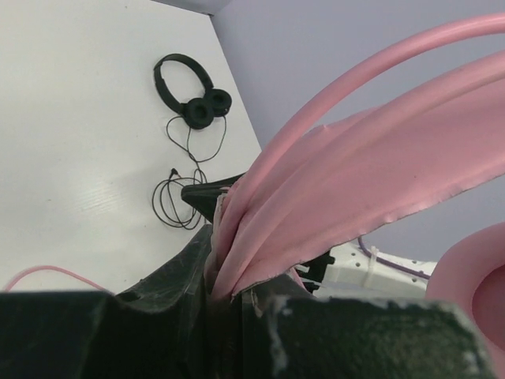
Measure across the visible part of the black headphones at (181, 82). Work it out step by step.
True size ≈ 17.4 cm
Edges: (159, 60), (215, 117)
Apparent size = √((215 − 159)² + (117 − 60)²) = 80 px
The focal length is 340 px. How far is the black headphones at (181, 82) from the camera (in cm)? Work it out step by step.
Distance from the camera = focal length × true size / apparent size = 340 × 17.4 / 80 = 73.9 cm
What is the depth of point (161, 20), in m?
0.80
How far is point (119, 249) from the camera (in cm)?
55.8
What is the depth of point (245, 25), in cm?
96.4
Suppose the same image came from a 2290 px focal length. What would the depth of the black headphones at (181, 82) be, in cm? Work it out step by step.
Distance from the camera = focal length × true size / apparent size = 2290 × 17.4 / 80 = 498.1 cm
